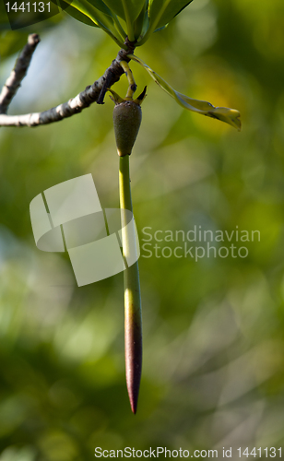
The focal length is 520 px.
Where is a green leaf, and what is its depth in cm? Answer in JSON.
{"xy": [194, 103], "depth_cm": 32.9}
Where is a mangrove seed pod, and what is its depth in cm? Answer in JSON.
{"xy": [126, 125], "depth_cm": 34.5}
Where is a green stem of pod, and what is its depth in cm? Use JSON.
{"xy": [130, 295], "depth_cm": 30.8}
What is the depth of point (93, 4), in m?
0.37
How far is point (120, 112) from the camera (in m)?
0.35
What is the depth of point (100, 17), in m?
0.38
